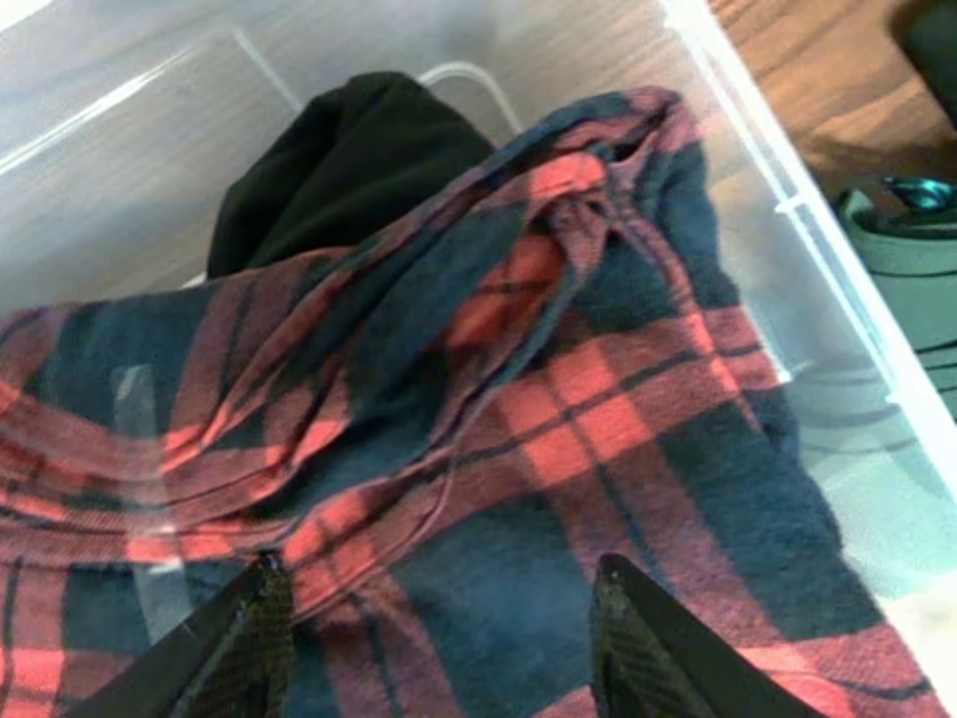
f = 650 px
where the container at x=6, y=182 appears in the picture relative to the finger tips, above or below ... above
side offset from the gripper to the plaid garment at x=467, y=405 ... 1 cm right
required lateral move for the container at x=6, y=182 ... left
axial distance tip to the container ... 13 cm
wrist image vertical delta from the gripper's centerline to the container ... 3 cm up
